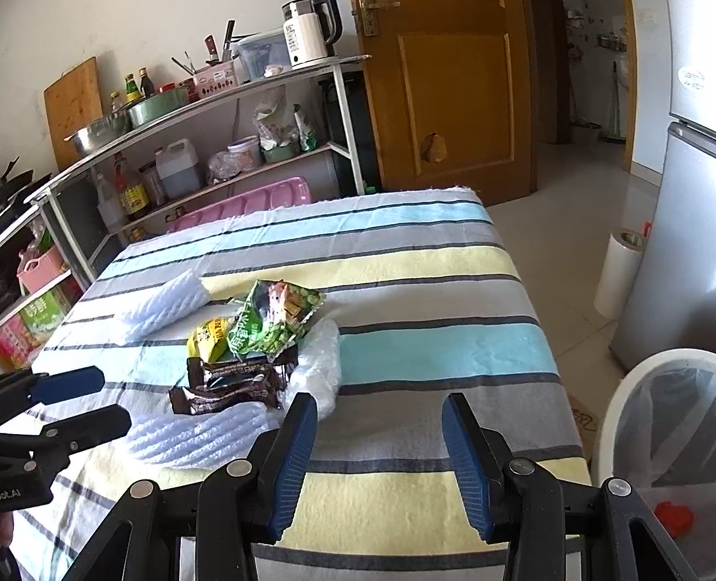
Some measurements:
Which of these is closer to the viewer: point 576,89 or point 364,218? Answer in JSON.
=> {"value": "point 364,218"}
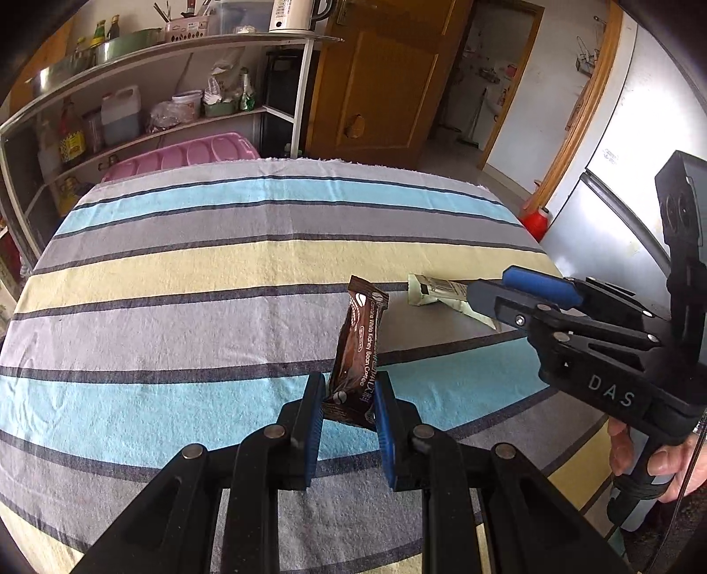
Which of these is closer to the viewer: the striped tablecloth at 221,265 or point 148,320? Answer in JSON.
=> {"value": "point 148,320"}
